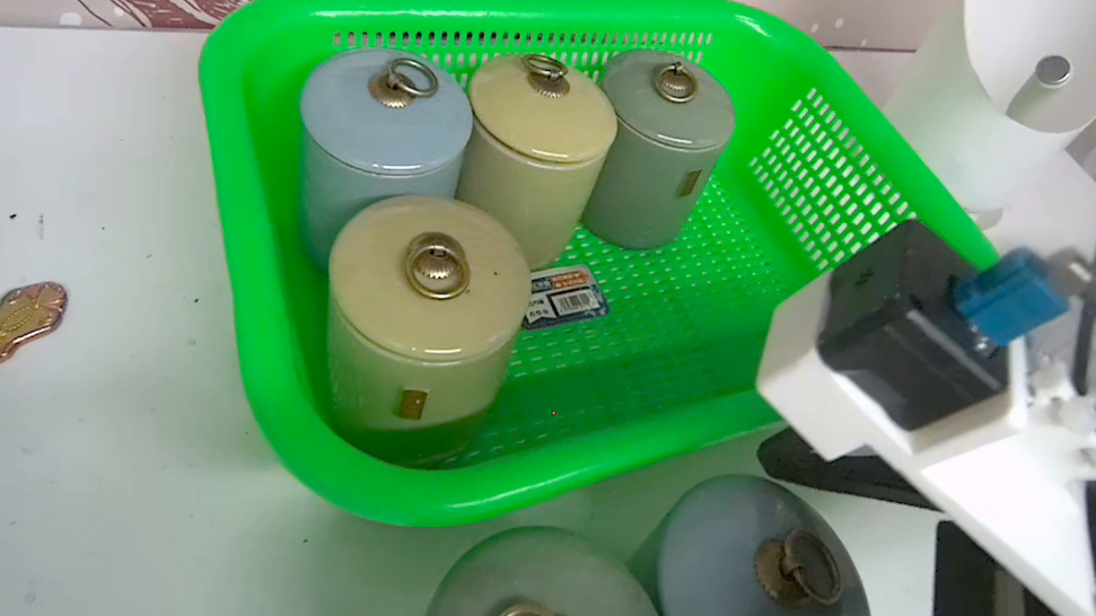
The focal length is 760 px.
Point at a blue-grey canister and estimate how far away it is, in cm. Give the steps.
Position in the image: (382, 102)
Edge pixels: (302, 159), (462, 157)
Size in the image = √((462 − 302)² + (159 − 157)²) = 160 px
Actual size ≈ 7.1 cm
Distance = focal length × actual size ÷ size in the image = 760 × 7.1 ÷ 160 = 33.7 cm
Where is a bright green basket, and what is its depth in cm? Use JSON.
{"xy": [630, 388], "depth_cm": 40.3}
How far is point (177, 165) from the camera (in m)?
0.420
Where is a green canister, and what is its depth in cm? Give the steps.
Position in the image: (668, 97)
Edge pixels: (647, 247), (676, 56)
Size in the image = √((676 − 647)² + (247 − 56)²) = 193 px
Actual size ≈ 10.6 cm
Distance = focal length × actual size ÷ size in the image = 760 × 10.6 ÷ 193 = 41.7 cm
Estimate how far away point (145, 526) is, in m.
0.301
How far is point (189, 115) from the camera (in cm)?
44.4
